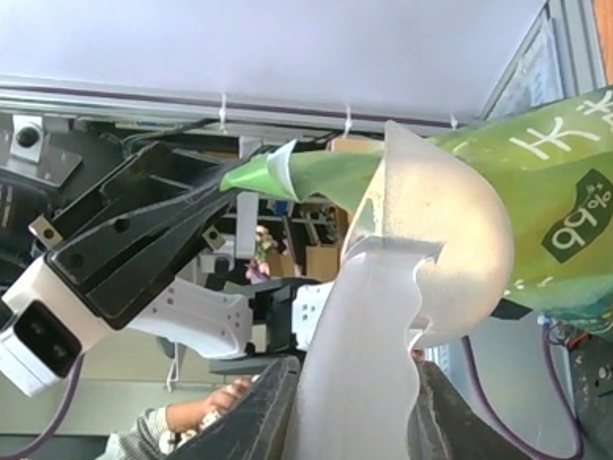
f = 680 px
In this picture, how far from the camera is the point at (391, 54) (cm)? 79.7 centimeters.
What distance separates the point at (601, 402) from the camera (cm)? 53.1 centimeters.
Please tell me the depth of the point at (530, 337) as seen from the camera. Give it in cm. 68.4 centimeters.
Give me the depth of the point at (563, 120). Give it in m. 0.295 meters.
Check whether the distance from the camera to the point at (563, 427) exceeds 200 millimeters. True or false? True.
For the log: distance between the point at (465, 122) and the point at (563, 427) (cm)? 45.0 centimeters.
